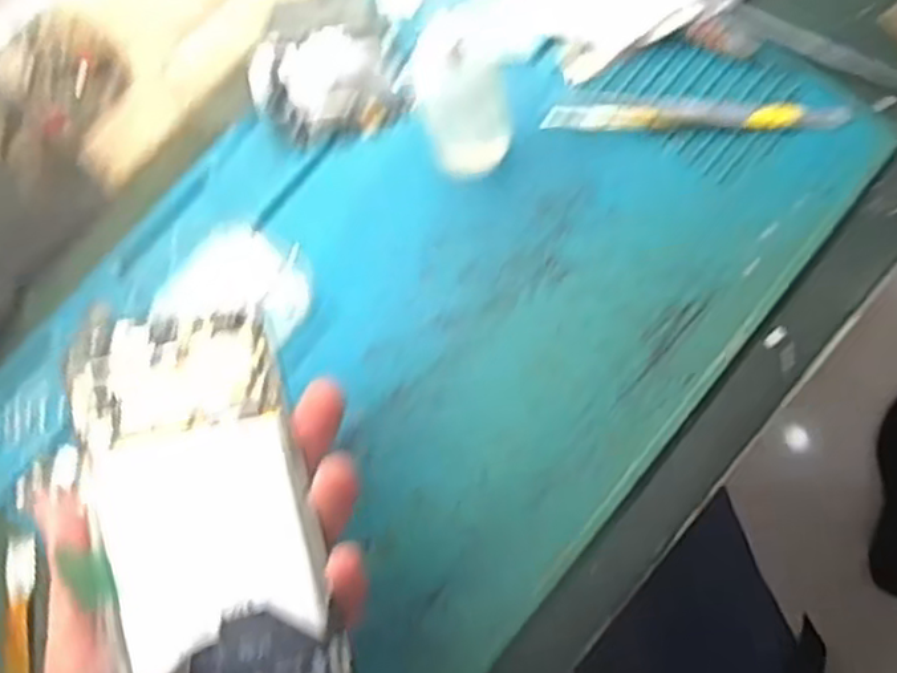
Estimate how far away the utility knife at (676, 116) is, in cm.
41.0
